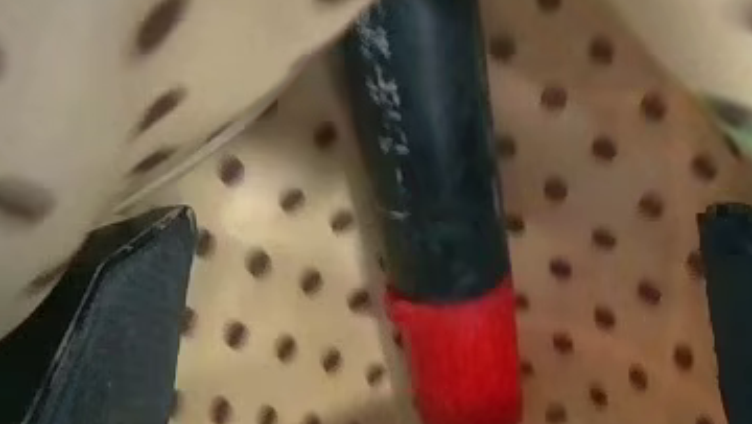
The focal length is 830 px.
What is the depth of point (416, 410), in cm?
12.6
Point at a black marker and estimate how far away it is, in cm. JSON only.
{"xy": [423, 189], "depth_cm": 10.2}
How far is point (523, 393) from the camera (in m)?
0.125
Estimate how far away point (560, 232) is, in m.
0.123
